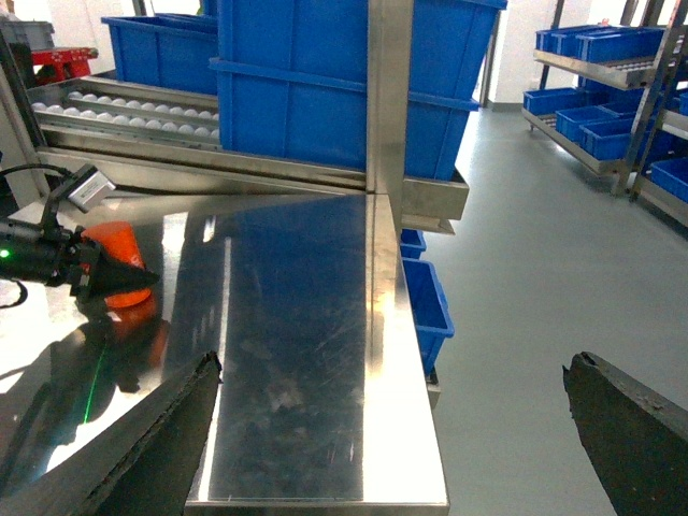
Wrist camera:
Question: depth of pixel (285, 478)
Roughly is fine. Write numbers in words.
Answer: thirty centimetres

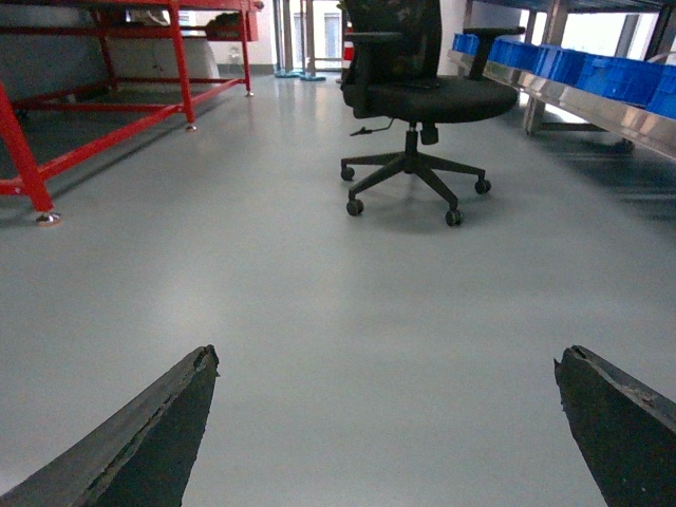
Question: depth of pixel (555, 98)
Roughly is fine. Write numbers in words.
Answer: one hundred ninety-seven centimetres

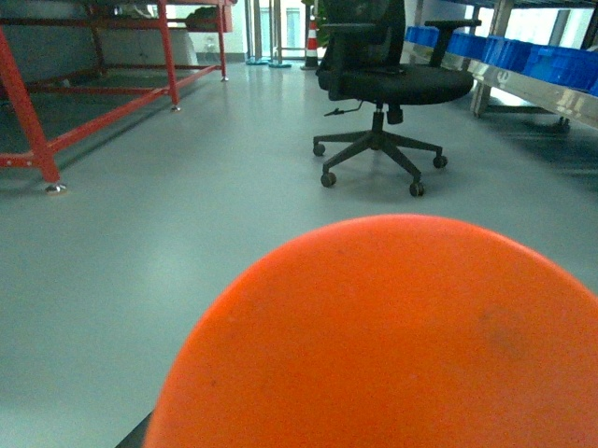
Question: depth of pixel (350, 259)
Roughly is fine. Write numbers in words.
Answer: nine centimetres

